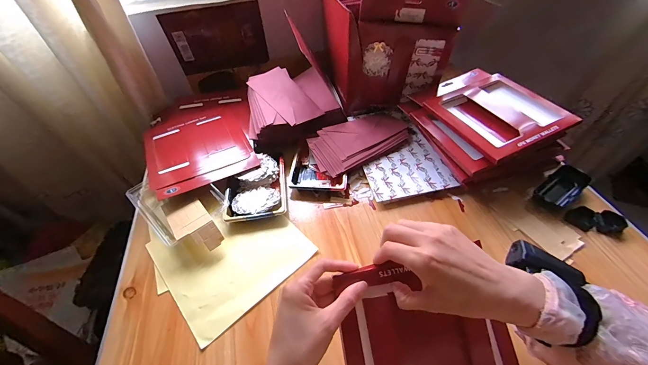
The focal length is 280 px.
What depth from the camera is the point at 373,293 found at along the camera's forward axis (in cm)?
31.8

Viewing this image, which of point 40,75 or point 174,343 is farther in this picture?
point 40,75

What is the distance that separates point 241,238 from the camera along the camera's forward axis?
1.590 feet

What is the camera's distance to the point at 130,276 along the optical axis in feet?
1.503

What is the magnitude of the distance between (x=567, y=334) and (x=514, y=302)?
0.048 m

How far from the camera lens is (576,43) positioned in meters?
1.066

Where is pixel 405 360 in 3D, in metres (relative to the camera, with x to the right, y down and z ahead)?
(0.092, 0.201, 0.317)

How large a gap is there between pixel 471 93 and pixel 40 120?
999 mm

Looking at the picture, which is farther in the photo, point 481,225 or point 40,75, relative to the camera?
point 40,75

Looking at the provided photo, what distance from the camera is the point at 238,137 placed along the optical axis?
0.627 meters

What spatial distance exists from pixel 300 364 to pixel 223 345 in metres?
0.171

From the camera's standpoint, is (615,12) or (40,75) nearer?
(40,75)

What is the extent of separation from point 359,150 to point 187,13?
52.2cm

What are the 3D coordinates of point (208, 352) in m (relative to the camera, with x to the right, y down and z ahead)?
(-0.158, 0.232, 0.382)

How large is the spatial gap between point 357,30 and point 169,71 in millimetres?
507

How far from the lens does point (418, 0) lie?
51.9 cm

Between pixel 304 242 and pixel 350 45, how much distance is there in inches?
15.67

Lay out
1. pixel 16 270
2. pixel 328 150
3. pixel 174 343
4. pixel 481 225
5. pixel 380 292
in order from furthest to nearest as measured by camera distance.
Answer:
pixel 16 270 → pixel 328 150 → pixel 481 225 → pixel 174 343 → pixel 380 292

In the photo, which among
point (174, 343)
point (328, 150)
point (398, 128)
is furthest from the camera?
point (398, 128)

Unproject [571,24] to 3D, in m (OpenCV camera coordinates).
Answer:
(0.892, -0.569, 1.014)

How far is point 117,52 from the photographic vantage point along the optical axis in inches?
23.64

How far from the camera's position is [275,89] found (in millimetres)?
631

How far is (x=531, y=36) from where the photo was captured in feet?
3.676
